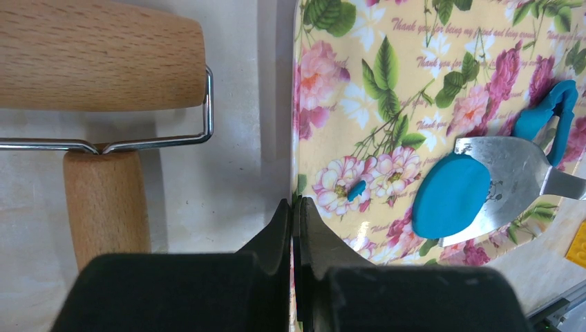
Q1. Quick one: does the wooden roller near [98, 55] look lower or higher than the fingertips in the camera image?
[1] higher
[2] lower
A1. [1]

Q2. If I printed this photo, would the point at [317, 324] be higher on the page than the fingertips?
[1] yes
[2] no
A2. [2]

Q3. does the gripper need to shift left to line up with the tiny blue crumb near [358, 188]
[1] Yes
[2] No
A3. [2]

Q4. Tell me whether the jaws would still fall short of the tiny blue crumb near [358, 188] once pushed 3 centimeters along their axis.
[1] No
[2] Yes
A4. [1]

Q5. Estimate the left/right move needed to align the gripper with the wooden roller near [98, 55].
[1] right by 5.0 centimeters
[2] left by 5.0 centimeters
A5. [2]

